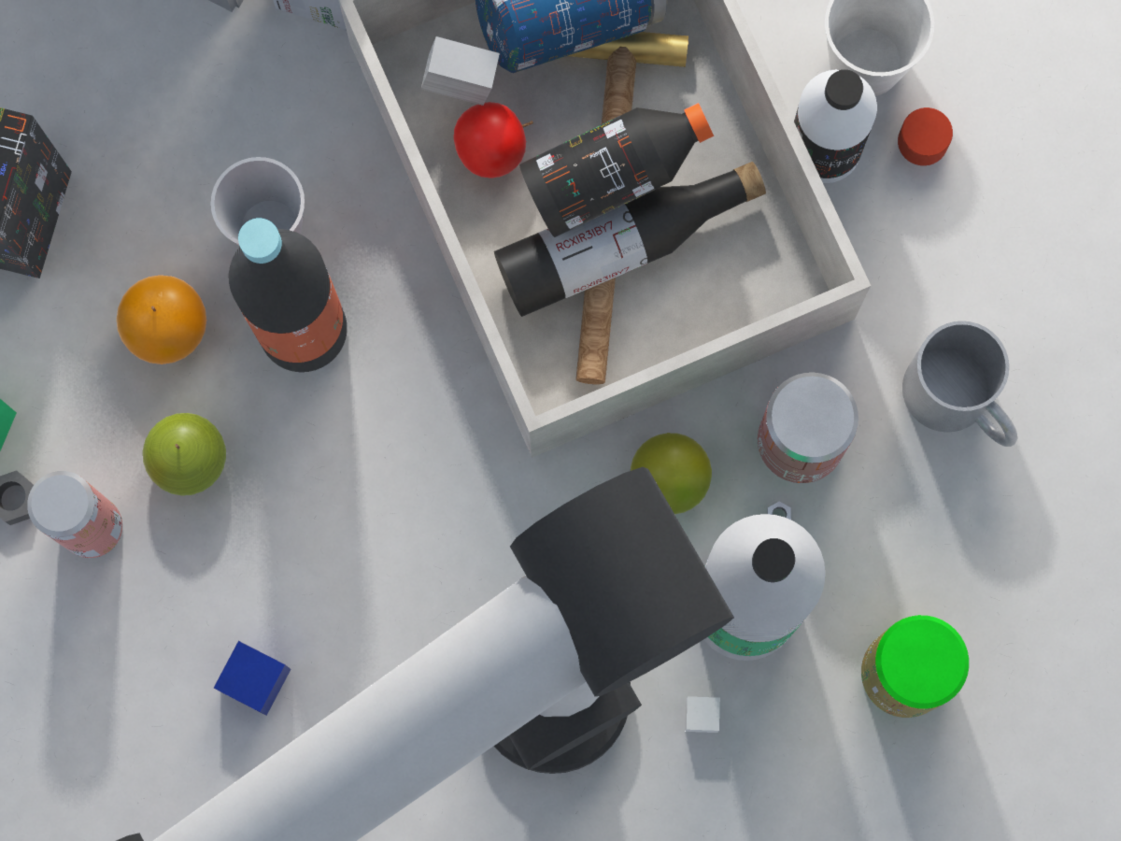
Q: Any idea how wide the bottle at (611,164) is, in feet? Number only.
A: 0.2
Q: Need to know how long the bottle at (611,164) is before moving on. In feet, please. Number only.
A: 0.5
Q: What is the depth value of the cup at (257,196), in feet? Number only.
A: 7.0
